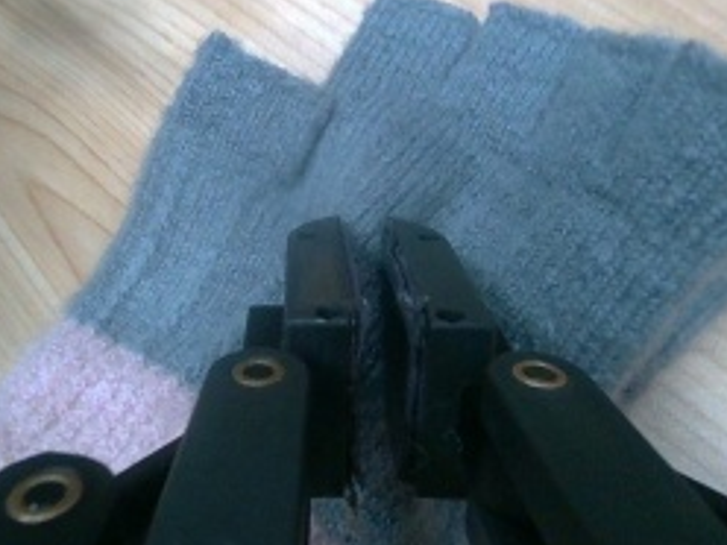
The nearer to the camera, of the surface at (537, 191) and the surface at (658, 7), is the surface at (537, 191).
From the viewpoint of this photo, the surface at (546, 165) is 9.7cm away.
For the surface at (578, 112) versus the surface at (652, 405), the deeper object is the surface at (652, 405).
The surface at (385, 153) is at a depth of 10.8cm.
From the viewpoint of this photo, the surface at (30, 39) is 18.2cm away.
